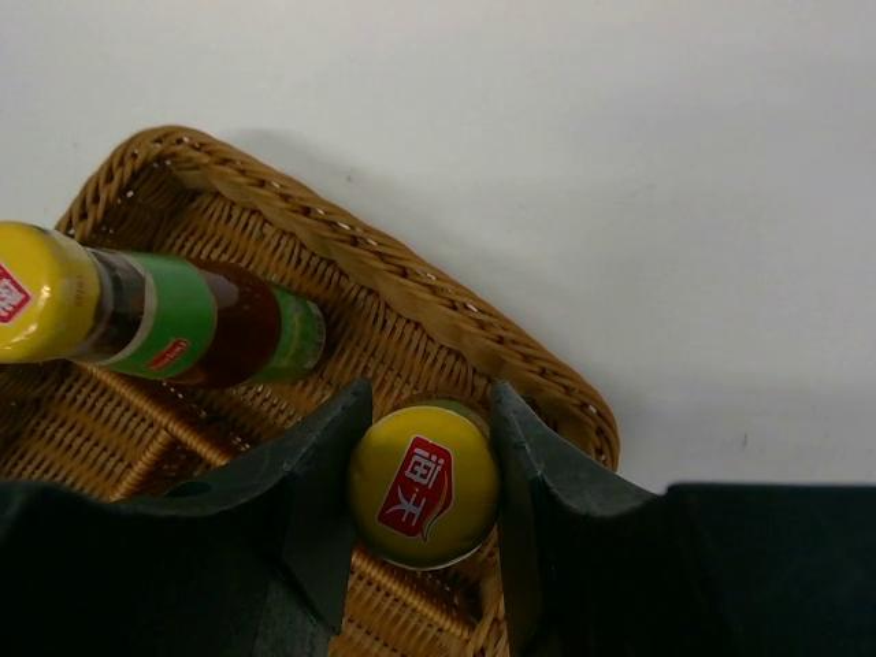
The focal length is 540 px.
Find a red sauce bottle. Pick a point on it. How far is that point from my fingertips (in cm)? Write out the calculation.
Where the fingertips would meet: at (429, 392), depth ≈ 14.9 cm
Red sauce bottle: at (418, 490), depth ≈ 10.8 cm
Forward = object depth - fingertip depth = 10.8 - 14.9 = -4.1 cm
Right of the fingertips ≈ -0.1 cm
Down from the fingertips ≈ 1.5 cm
Total distance = sqrt(forward^2 + right^2 + down^2) = sqrt((-4.1)^2 + (-0.1)^2 + 1.5^2) = 4.4 cm
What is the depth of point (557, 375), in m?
0.254
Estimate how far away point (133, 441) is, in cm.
30.3
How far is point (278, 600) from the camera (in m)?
0.070
